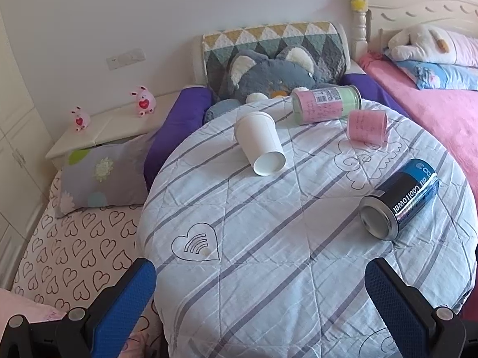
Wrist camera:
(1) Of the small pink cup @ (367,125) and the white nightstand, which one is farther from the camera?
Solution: The white nightstand
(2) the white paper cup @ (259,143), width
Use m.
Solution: 0.060m
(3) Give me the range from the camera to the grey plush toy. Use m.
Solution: 0.983m
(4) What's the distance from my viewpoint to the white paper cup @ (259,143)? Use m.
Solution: 0.382m
